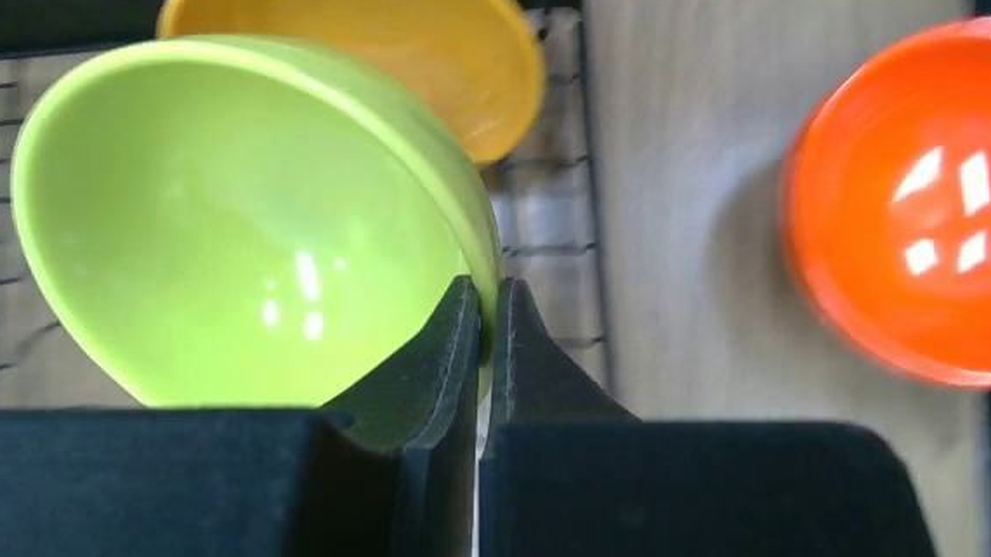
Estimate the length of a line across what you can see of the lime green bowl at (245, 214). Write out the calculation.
Actual size ~ 10.3 cm
Edge pixels: (16, 220), (492, 220)
Size in pixels = 492 - 16 = 476 px
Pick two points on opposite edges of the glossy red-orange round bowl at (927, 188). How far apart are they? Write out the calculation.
Actual size ~ 10.9 cm
Edge pixels: (926, 32), (926, 379)
Size in pixels = 379 - 32 = 347 px
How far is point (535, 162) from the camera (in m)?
0.295
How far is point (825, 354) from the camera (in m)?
0.269
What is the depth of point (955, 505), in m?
0.253
